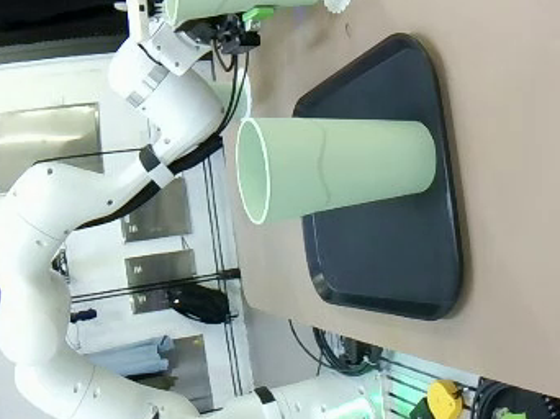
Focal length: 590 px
distance from the tray near [387, 233] to point [257, 2] is roughly 290 millimeters
In this image, the depth of point [172, 133] is roughly 846 millimeters.
A straight line from point [7, 115] to point [172, 133] would be 3704 millimeters long.
Point [285, 323] lies at a distance from point [305, 293] of about 2832 millimeters.
The distance from the camera to point [7, 115] comes out to 4008 millimeters.
The camera depth at the tray near [387, 233] is 599 millimeters.
In the comparison between point [305, 293] and point [403, 179], the closer to the camera is point [403, 179].
Measured from the camera, point [257, 2] is 634 millimeters away.
